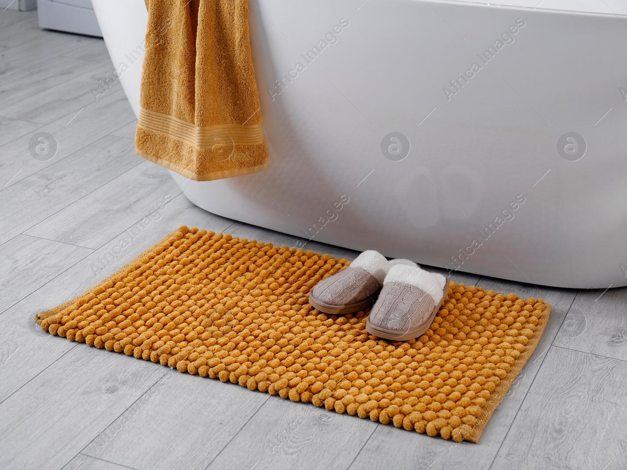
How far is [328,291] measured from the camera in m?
1.38

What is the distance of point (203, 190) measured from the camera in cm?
174

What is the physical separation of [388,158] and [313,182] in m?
0.20

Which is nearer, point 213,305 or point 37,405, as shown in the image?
point 37,405

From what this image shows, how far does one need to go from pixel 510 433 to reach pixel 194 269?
747 mm

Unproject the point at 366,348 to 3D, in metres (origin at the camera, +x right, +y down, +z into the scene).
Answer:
(0.10, 0.21, 1.28)

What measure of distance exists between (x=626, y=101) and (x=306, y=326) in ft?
2.34

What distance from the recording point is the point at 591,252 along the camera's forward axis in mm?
1405

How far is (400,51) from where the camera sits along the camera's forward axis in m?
1.27

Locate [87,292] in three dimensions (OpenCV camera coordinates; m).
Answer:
(-0.47, 0.12, 1.41)

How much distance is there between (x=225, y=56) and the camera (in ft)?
4.59

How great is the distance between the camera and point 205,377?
47.8 inches

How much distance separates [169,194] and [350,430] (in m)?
0.97

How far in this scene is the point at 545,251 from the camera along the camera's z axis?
1.43 m

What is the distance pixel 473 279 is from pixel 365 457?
61 cm

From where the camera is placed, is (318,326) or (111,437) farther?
(318,326)

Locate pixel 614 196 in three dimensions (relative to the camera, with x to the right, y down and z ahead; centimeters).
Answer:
(58, -7, 133)

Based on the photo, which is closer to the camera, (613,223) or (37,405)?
(37,405)

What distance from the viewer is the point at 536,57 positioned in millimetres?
1199

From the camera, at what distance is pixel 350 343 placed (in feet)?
4.25

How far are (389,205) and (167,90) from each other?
541 millimetres
